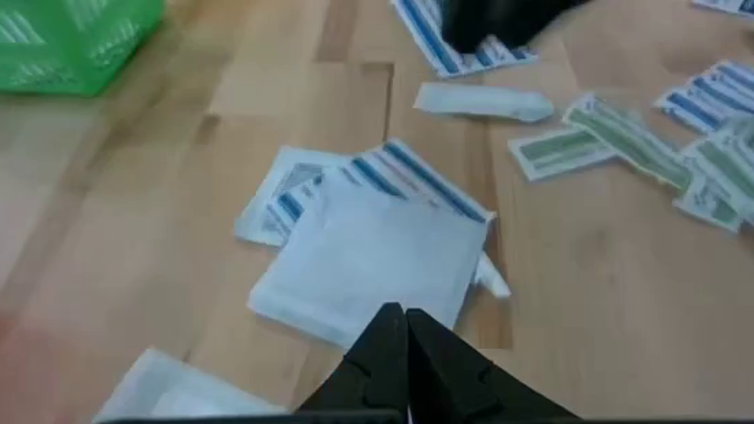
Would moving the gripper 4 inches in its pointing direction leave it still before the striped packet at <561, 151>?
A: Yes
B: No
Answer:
B
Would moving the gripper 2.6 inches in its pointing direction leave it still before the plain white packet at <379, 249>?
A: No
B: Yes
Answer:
A
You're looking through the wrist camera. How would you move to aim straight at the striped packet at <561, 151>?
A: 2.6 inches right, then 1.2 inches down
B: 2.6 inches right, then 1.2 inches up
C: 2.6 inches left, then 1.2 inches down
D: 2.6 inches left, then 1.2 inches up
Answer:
B
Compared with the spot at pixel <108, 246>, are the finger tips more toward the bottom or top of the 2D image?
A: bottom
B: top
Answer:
A
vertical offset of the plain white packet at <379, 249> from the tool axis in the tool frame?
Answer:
0.1 inches up
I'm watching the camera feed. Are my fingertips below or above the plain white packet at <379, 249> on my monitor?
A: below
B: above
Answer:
A
